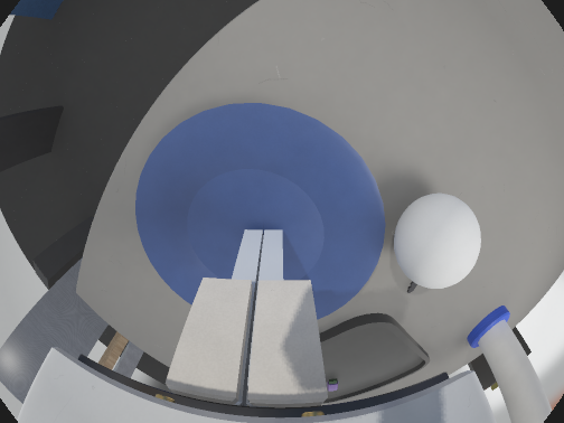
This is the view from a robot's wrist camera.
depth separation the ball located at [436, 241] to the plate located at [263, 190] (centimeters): 4.0
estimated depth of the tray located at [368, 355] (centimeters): 19.9
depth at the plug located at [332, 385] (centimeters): 22.7
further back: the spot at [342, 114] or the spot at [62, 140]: spot at [62, 140]
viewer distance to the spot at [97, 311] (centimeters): 22.1
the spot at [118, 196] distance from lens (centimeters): 13.1
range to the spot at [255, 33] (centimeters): 8.5
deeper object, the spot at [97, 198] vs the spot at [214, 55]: spot at [97, 198]
